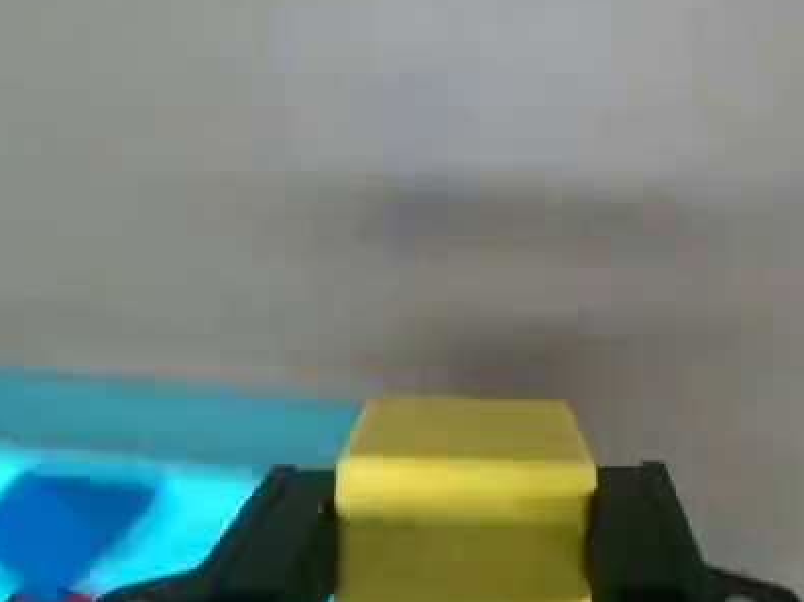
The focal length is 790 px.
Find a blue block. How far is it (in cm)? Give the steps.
Position in the image: (49, 529)
Endpoints: (19, 476), (103, 556)
Apparent span = √((103 - 19)² + (556 - 476)²) = 116 px
Actual span ≈ 5.0 cm
Depth = focal length × actual span / apparent span = 790 × 5.0 / 116 = 34.1 cm
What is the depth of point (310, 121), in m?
0.356
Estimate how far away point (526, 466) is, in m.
0.131
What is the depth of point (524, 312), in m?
0.374
